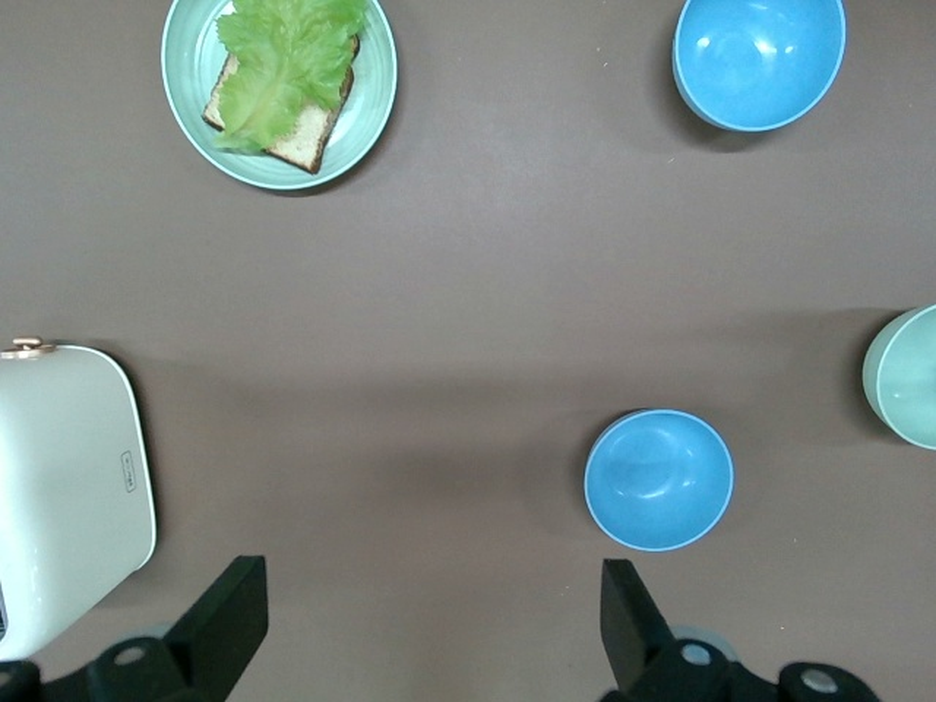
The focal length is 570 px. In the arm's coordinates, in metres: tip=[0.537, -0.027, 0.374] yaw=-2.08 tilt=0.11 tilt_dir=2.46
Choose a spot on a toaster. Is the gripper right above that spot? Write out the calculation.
Toaster: at (76, 490)
Going straight down, the gripper lands at: (468, 344)
Error right in the picture ≈ -0.314 m
Error up in the picture ≈ -0.093 m
Picture right, in the arm's axes = (cos(yaw), sin(yaw)) = (cos(-2.08), sin(-2.08)) = (-0.487, -0.873)
Picture up, in the arm's axes = (-sin(yaw), cos(yaw)) = (0.873, -0.487)
Move = error right · picture right + error up · picture up = -0.314 · (-0.487, -0.873) + (-0.093) · (0.873, -0.487) = (0.072, 0.319) m
Target = tip + move = (0.537, -0.027) + (0.072, 0.319) = (0.609, 0.292) m
Length of the move = √(0.072² + 0.319²) = 0.327 m
Lined up (within 0.02 m)? 0.327 ≥ 0.02, so no
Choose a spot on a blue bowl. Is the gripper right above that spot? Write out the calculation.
Blue bowl: at (661, 468)
Going straight down, the gripper lands at: (468, 344)
Error right in the picture ≈ 0.186 m
Error up in the picture ≈ -0.125 m
Picture right, in the arm's axes = (cos(yaw), sin(yaw)) = (cos(-2.08), sin(-2.08)) = (-0.487, -0.873)
Picture up, in the arm's axes = (-sin(yaw), cos(yaw)) = (0.873, -0.487)
Move = error right · picture right + error up · picture up = 0.186 · (-0.487, -0.873) + (-0.125) · (0.873, -0.487) = (-0.200, -0.102) m
Target = tip + move = (0.537, -0.027) + (-0.200, -0.102) = (0.337, -0.129) m
Length of the move = √((-0.200)² + (-0.102)²) = 0.225 m
Lined up (within 0.02 m)? 0.225 ≥ 0.02, so no
